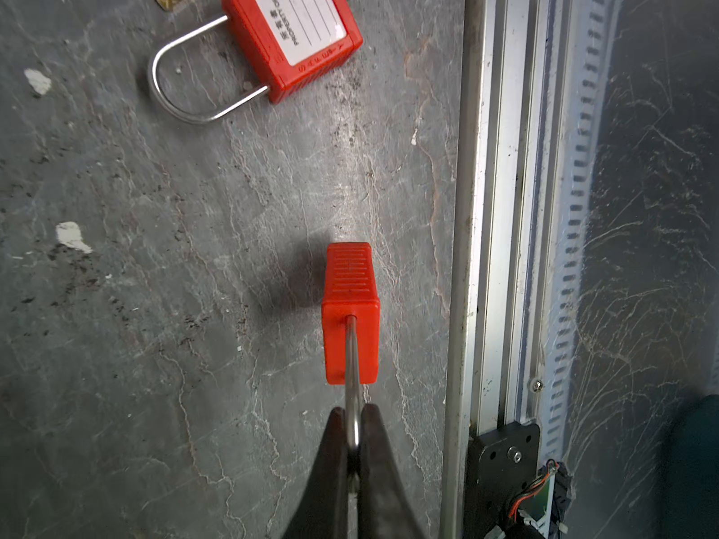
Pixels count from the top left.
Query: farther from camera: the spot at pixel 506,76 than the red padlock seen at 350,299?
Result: yes
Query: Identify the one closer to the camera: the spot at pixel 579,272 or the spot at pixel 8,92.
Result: spot at pixel 8,92
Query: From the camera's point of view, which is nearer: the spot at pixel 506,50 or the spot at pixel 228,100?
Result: spot at pixel 228,100
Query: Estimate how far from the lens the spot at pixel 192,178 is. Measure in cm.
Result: 12.8
